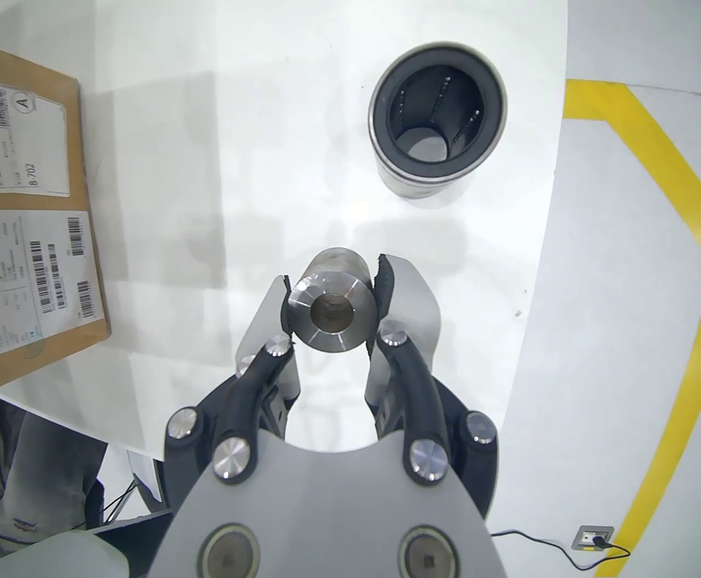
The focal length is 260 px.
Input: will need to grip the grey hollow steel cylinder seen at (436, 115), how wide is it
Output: 2.0 inches
